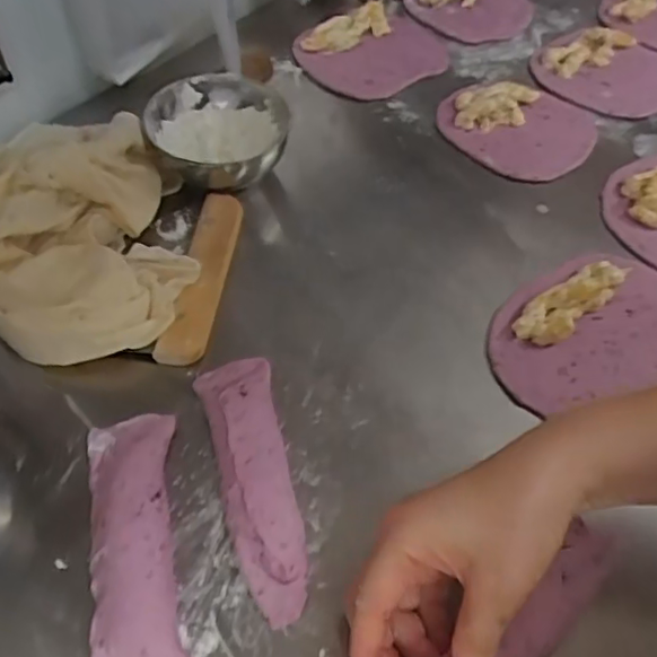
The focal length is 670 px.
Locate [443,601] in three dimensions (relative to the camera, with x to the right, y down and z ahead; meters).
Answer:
(0.058, 0.138, 0.340)

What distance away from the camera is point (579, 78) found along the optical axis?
665 millimetres

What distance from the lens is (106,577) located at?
33.6cm

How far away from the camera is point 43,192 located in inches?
17.34

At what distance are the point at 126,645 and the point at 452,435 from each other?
0.726 ft

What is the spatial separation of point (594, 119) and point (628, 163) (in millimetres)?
62

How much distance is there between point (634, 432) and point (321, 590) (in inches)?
7.13

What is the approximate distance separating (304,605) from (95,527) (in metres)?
0.118

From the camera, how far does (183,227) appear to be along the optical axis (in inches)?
19.83

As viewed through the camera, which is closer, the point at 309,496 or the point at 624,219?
the point at 309,496

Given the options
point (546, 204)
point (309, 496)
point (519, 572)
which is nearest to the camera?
point (519, 572)

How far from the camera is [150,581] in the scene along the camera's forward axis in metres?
0.334

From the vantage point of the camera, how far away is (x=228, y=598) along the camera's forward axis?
1.169 feet

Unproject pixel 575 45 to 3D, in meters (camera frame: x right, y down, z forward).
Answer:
(0.245, -0.281, 0.667)

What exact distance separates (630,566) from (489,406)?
0.401ft

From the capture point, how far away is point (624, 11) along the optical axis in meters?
0.725

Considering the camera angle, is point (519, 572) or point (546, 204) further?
point (546, 204)

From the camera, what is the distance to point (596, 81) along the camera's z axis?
2.166ft

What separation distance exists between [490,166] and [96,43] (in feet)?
1.086

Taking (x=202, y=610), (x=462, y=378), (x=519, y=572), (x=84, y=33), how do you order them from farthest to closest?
(x=84, y=33), (x=462, y=378), (x=202, y=610), (x=519, y=572)

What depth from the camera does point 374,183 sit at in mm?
550

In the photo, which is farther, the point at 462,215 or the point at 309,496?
the point at 462,215

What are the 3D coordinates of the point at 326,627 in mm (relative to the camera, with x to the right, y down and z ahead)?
(-1, 157, 352)
